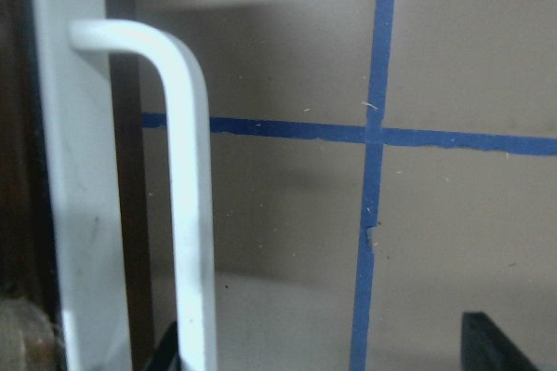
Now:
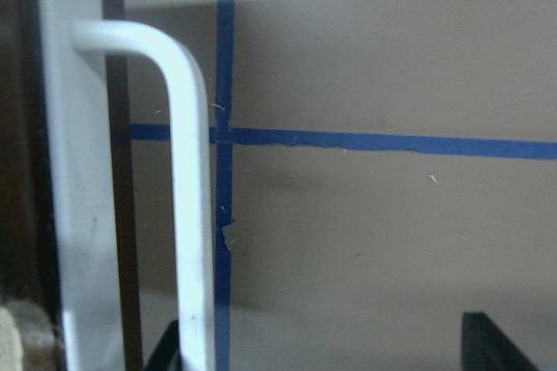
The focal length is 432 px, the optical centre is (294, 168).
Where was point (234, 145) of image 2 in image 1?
[385, 146]
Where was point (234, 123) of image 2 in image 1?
[386, 122]
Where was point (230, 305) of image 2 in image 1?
[370, 308]
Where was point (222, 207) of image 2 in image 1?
[368, 209]
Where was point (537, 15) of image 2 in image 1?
out of view
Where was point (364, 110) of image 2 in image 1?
[532, 112]
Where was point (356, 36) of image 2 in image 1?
[527, 33]
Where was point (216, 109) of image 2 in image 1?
[368, 108]
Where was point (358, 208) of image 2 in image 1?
[517, 216]
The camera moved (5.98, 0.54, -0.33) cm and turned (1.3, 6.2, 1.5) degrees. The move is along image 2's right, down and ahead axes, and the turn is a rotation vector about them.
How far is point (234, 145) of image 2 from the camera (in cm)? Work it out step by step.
In image 1: (385, 146)
Lens distortion: small
Without the rotation = (385, 146) rotated by (-1.3, -6.2, -1.5) degrees = (337, 154)
Parallax in x = 337 - 234 = 103 px
Pixels from centre = 337 - 294 = 43 px
Depth = (focal length × move right - pixels from centre × move ahead) / parallax = (432 × 5.98 - 43 × (-0.33)) / 103 = (2583.36 - (-14.19)) / 103 = 2597.55 / 103 = 25.2 cm
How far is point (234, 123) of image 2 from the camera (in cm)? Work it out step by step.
In image 1: (386, 122)
Lens distortion: small
Without the rotation = (386, 122) rotated by (-1.3, -6.2, -1.5) degrees = (337, 131)
Parallax in x = 337 - 234 = 103 px
Pixels from centre = 337 - 294 = 43 px
Depth = (focal length × move right - pixels from centre × move ahead) / parallax = (432 × 5.98 - 43 × (-0.33)) / 103 = (2583.36 - (-14.19)) / 103 = 2597.55 / 103 = 25.2 cm
